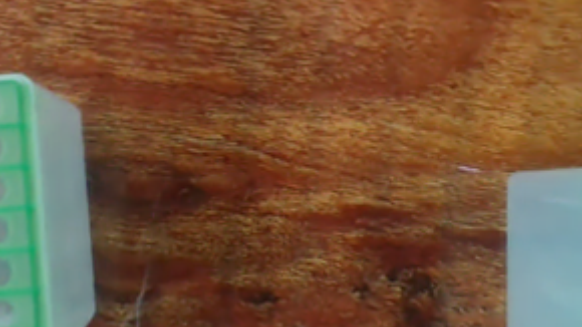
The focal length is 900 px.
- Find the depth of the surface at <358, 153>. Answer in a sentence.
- I'd say 0.509 metres.
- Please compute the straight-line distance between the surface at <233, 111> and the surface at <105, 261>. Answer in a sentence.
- It comes to 0.110 metres.
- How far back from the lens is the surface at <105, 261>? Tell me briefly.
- Close to 0.498 metres.
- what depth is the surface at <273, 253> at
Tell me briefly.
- About 0.505 metres from the camera.
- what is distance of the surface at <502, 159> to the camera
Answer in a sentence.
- The depth is 0.515 metres.
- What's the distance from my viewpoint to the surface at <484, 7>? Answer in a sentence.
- It's about 0.514 metres away.
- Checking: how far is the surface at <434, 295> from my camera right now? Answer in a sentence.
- The depth is 0.512 metres.
